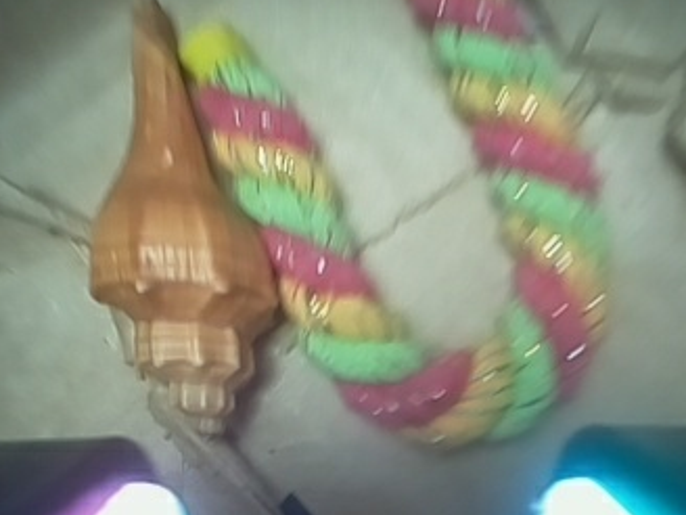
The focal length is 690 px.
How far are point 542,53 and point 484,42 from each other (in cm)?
1.3

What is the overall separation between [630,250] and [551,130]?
2.9 centimetres

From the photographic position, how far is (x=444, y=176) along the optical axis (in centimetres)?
14.2

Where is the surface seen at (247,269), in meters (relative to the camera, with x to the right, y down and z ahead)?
(-0.018, 0.002, 0.129)

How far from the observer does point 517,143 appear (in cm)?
13.8

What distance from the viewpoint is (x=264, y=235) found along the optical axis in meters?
0.14

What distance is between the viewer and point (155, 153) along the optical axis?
13.0cm

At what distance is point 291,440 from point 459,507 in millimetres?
35

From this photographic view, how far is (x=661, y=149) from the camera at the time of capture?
0.14 meters

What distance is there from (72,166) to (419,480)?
9.7cm

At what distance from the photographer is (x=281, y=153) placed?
0.463 ft

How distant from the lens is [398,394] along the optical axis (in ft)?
0.43

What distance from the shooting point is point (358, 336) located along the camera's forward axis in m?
0.13

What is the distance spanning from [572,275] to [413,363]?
0.04 meters

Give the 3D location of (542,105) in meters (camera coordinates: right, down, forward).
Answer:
(0.041, -0.031, 0.140)

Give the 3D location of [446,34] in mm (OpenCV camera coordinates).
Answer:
(22, -46, 143)

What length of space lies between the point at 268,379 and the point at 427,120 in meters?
0.06

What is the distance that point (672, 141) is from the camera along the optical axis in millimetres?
140
